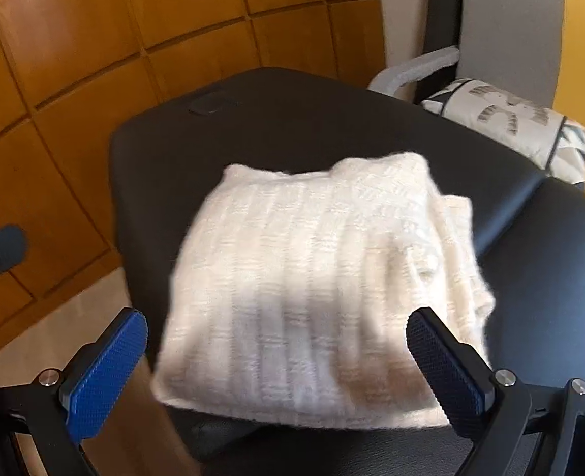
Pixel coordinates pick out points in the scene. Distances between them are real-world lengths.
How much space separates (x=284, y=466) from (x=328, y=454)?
3.1cm

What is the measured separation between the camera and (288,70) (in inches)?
31.28

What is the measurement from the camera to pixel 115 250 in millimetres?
1014

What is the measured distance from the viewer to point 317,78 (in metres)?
0.70

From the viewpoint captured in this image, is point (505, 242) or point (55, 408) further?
point (505, 242)

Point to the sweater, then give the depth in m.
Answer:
(306, 278), 0.216 m

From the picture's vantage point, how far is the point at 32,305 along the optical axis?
85.3cm

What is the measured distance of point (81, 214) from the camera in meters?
0.86

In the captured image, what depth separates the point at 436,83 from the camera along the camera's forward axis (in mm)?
928

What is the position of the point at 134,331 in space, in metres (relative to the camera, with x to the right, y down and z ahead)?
(-0.054, 0.033, 0.095)

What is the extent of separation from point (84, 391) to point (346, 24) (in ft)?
5.00

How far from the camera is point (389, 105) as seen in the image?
534mm

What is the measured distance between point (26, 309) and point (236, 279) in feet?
3.80

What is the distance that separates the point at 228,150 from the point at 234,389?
40.8 centimetres

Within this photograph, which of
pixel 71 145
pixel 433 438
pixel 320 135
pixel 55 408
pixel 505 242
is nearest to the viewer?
pixel 55 408

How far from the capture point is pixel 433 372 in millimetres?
88

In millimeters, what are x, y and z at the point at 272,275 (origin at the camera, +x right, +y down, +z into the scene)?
(-14, 26, 222)

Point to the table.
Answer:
(560, 288)

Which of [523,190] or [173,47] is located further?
[173,47]
